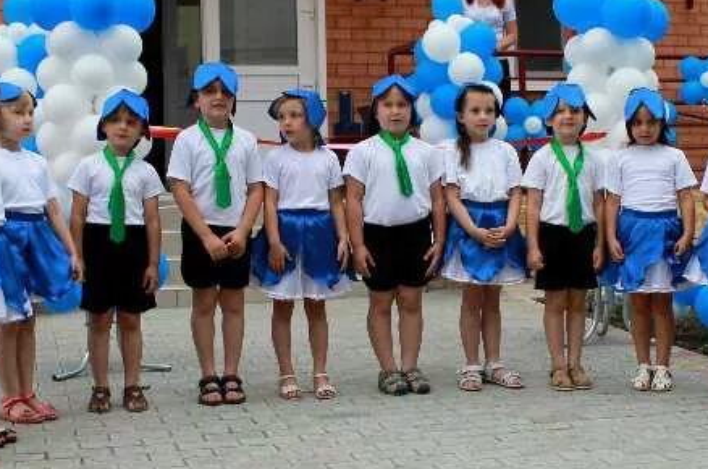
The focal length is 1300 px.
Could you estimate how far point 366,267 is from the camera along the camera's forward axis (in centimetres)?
643

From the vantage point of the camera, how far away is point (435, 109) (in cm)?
876

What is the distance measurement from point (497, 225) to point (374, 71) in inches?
228

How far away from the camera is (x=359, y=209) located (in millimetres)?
6470

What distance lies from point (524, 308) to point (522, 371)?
2468 millimetres

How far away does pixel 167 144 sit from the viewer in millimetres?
11720

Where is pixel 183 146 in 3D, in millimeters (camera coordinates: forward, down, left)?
(6282, -424, 822)

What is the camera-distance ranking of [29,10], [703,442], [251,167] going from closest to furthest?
[703,442] < [251,167] < [29,10]

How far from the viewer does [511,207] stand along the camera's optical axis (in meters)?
6.55

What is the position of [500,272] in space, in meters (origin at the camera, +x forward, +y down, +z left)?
(6.50, 0.19, -0.73)

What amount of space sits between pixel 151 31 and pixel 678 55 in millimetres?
5115

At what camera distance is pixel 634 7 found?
791 cm

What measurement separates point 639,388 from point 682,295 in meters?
1.35

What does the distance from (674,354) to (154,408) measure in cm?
313

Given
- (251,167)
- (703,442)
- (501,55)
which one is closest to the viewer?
(703,442)

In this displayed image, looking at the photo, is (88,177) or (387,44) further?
(387,44)

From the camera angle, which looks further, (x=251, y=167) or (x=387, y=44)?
(x=387, y=44)

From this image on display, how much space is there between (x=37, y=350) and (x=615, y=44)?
13.2ft

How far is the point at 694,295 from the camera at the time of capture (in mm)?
7512

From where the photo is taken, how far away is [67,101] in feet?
23.6

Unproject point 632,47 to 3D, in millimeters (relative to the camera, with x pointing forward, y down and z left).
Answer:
(8065, -1156, -1727)

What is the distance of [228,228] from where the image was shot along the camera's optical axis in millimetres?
6282

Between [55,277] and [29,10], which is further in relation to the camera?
[29,10]
